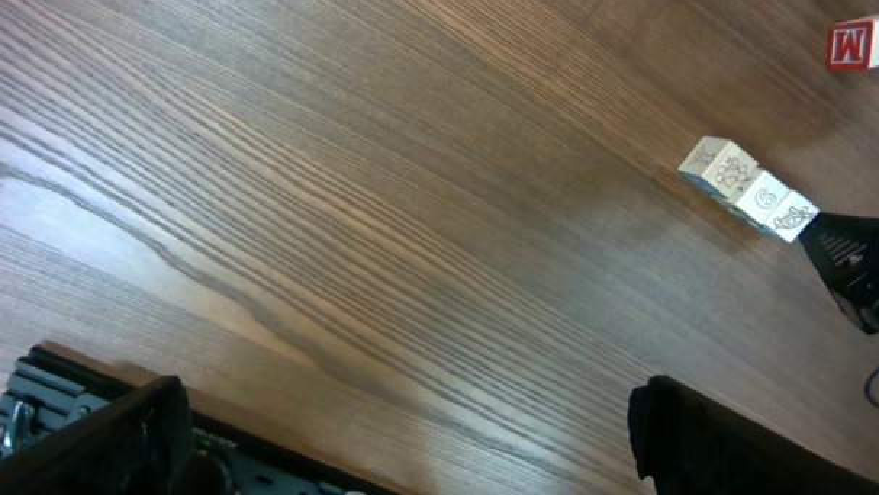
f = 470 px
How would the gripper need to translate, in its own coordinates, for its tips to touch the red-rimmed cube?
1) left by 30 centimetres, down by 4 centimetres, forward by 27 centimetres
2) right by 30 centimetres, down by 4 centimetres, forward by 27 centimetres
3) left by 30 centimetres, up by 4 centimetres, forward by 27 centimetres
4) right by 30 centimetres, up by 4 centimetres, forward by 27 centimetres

4

